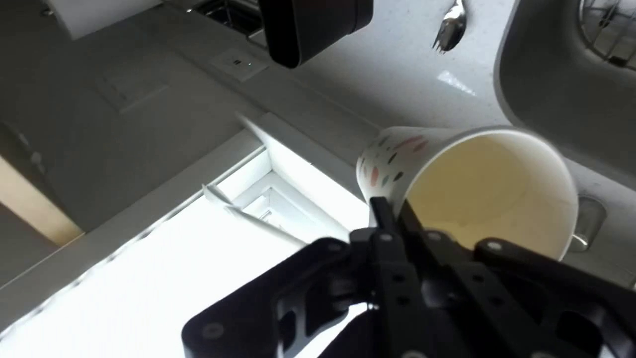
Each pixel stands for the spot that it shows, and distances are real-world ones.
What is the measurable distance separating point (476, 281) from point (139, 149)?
895mm

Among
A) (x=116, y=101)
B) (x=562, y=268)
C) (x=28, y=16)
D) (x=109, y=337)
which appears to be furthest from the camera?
(x=28, y=16)

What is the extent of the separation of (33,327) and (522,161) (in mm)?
838

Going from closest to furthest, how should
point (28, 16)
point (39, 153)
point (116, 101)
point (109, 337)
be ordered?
point (109, 337), point (39, 153), point (116, 101), point (28, 16)

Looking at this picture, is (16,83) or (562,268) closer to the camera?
(562,268)

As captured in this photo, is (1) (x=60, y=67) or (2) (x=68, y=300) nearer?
(2) (x=68, y=300)

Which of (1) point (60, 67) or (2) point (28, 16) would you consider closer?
(1) point (60, 67)

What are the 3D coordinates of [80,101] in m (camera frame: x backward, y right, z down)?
(-0.985, -0.649, -0.214)

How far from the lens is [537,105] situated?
0.53 m

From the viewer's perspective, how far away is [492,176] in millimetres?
205

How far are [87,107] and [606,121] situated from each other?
1122 millimetres

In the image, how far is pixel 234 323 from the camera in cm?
8.6

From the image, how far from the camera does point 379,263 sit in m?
0.10

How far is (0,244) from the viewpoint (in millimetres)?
747

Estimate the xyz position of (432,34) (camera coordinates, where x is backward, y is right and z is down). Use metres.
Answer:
(-0.501, 0.153, -0.201)

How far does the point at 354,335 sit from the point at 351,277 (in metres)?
0.04

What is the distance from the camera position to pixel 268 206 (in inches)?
34.61

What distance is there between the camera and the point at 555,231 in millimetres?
170

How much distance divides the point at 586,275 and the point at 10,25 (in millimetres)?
1758

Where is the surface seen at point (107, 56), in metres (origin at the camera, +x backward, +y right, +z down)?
(-1.097, -0.640, -0.373)

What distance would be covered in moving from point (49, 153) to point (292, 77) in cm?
61.3

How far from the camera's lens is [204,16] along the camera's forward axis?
2.125 feet

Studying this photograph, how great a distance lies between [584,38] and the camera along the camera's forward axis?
561 millimetres
